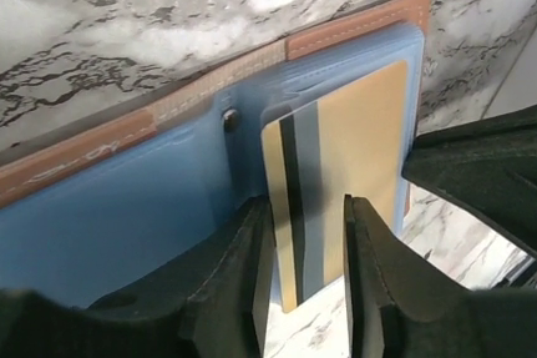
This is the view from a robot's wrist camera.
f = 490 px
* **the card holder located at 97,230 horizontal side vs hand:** Left.
